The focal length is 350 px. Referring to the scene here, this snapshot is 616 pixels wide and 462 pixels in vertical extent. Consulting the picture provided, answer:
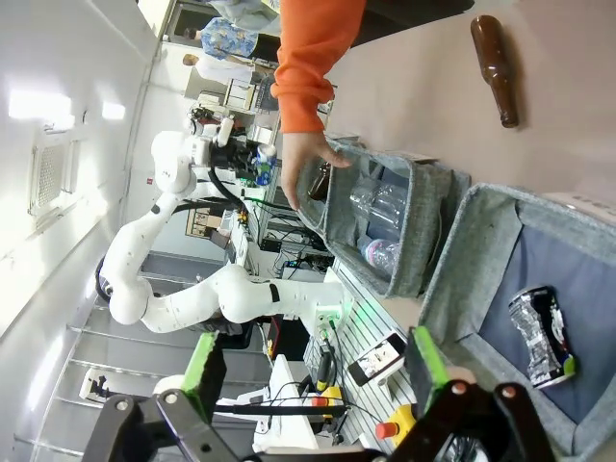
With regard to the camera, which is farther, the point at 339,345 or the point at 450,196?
the point at 339,345

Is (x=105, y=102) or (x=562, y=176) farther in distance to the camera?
(x=105, y=102)

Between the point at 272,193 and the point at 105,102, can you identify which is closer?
the point at 272,193

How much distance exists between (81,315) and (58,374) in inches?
42.65

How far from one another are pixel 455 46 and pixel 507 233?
1.231 feet

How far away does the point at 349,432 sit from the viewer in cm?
90.7

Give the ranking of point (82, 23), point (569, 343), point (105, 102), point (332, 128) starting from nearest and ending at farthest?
1. point (569, 343)
2. point (332, 128)
3. point (82, 23)
4. point (105, 102)

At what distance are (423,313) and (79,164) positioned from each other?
3.72m

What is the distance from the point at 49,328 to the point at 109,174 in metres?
2.25

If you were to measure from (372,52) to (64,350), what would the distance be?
3859mm

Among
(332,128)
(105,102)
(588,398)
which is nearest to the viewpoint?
(588,398)

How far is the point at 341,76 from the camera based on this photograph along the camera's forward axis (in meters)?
1.05

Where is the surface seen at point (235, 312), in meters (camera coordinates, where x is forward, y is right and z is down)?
(0.965, -0.208, 0.214)

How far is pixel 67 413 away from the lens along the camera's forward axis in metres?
2.25

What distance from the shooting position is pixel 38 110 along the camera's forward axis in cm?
191.8

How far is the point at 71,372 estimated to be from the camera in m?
2.75

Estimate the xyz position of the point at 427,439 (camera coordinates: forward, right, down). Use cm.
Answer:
(7.6, 3.1, 5.3)

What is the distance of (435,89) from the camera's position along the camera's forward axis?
592 millimetres

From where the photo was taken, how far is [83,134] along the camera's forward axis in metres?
3.00

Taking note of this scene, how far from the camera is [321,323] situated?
108.4cm

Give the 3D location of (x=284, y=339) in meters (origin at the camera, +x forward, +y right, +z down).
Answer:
(2.403, -0.167, 0.727)

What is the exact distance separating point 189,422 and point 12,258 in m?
2.79

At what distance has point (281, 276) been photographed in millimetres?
2766
